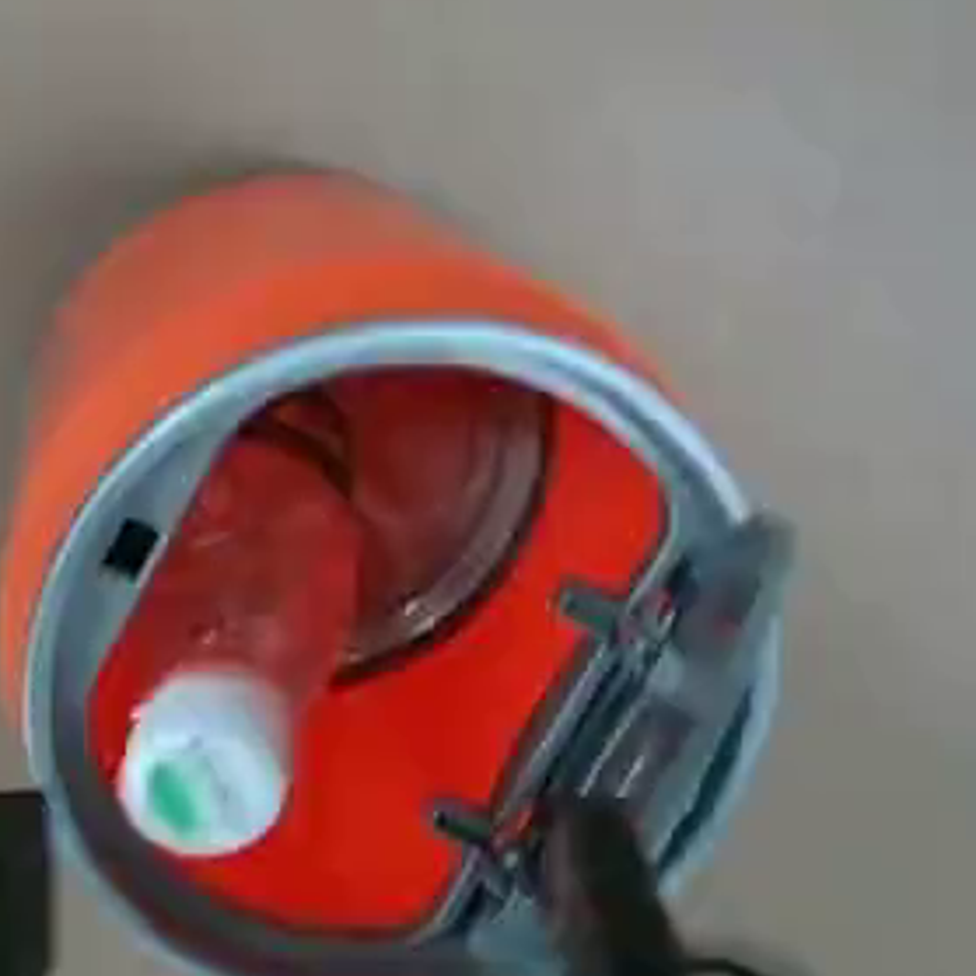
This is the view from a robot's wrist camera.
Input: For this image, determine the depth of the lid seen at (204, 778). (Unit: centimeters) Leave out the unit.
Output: 25.4
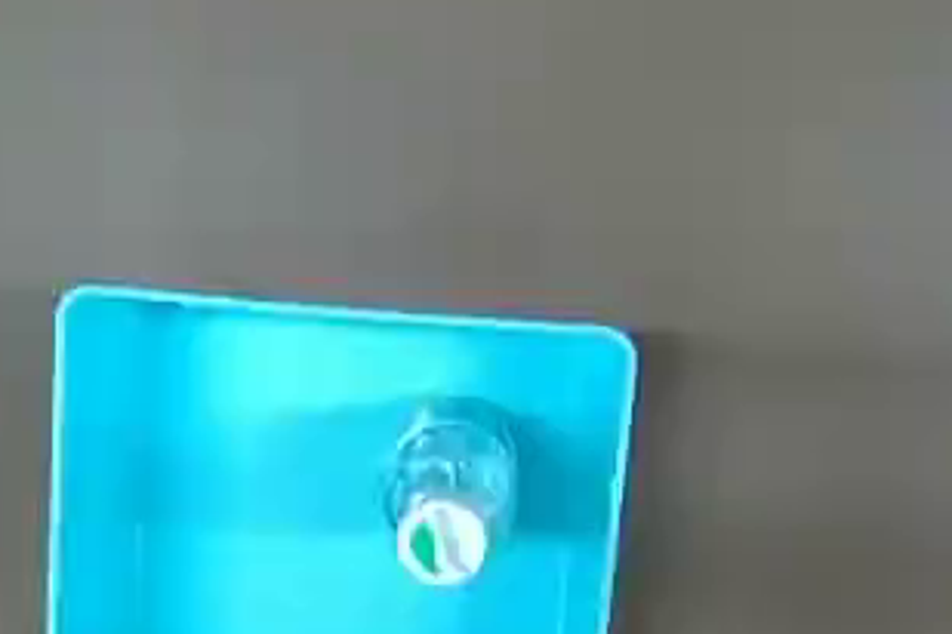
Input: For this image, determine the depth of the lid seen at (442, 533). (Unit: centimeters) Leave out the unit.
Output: 42.6
